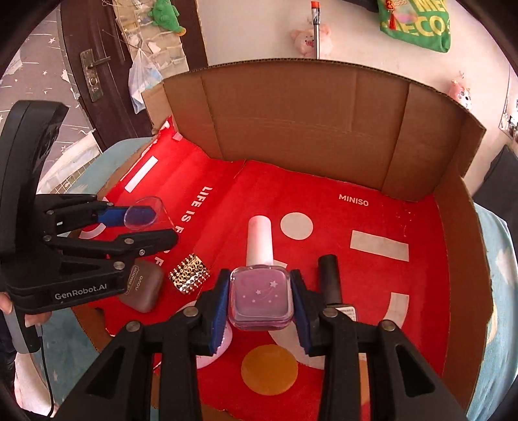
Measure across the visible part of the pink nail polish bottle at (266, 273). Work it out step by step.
Real size: about 3.1 cm
Edges: (231, 273), (287, 273)
Apparent size = 287 - 231 = 56 px
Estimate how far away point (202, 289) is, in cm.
15.8
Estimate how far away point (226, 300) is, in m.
0.095
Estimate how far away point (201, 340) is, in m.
0.063
